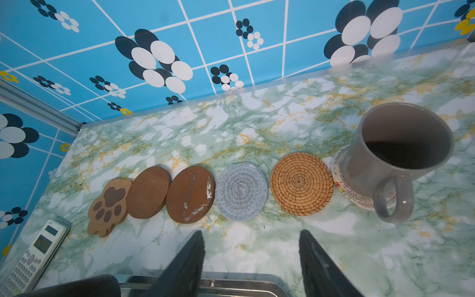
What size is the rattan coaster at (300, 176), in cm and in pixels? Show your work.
Real span ≈ 10.5 cm
Edge pixels: (277, 202), (325, 165)
Span in the image = √((325 - 277)² + (202 - 165)²) = 61 px
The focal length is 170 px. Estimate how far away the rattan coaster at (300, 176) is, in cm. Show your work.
Depth = focal length · real span / span in the image = 170 · 10.5 / 61 = 29.3 cm
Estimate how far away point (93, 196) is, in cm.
42.4
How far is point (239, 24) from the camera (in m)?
0.355
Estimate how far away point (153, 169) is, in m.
0.393
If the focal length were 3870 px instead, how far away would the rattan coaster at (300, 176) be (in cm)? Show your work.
Depth = focal length · real span / span in the image = 3870 · 10.5 / 61 = 666.1 cm
